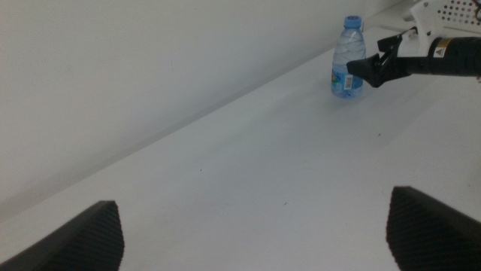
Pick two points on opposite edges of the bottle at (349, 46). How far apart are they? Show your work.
Physical size ≈ 16.5 cm
Opposite edges: (345, 98), (352, 16)
Apparent size = √((352 - 345)² + (98 - 16)²) = 82 px
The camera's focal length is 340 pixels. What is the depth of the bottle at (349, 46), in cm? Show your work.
Depth = focal length × physical size / apparent size = 340 × 16.5 / 82 = 68.4 cm
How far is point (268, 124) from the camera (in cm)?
68.5
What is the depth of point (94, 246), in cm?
10.0
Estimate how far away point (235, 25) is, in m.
0.736
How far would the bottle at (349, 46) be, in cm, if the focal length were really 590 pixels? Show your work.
Depth = focal length × physical size / apparent size = 590 × 16.5 / 82 = 118.7 cm
